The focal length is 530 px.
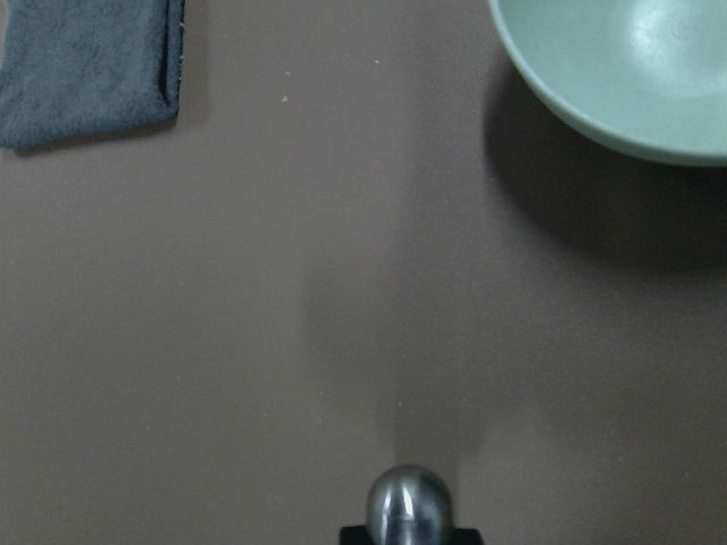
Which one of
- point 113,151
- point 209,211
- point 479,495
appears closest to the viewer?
point 479,495

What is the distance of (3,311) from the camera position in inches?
11.50

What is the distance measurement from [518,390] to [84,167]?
249 millimetres

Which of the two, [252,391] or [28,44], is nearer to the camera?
[252,391]

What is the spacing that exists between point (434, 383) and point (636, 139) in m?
0.114

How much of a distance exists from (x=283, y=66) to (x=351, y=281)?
0.110 metres

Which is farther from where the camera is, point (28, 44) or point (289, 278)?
point (28, 44)

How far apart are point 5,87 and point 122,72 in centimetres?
8.5

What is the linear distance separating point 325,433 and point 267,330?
5.2cm

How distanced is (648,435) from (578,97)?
0.121 meters

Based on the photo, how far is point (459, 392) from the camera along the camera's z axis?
0.205 meters

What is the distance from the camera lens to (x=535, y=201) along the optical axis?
0.206 metres

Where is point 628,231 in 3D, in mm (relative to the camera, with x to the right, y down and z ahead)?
(97, -15, 194)

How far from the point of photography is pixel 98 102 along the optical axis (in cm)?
27.2

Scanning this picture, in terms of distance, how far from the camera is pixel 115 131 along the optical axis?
0.281 metres

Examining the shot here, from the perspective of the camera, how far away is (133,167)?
0.899 ft

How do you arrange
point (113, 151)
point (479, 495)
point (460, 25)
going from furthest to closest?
1. point (113, 151)
2. point (460, 25)
3. point (479, 495)

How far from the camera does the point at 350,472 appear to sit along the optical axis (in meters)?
0.216

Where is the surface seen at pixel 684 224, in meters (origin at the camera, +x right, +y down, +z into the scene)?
(0.115, -0.017, 0.188)

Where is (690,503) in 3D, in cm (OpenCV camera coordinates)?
(11.0, 7.9, 17.7)

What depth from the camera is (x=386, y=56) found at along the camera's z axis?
0.769 ft

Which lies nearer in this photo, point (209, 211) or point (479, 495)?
point (479, 495)

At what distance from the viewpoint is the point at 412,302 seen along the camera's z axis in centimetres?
21.6
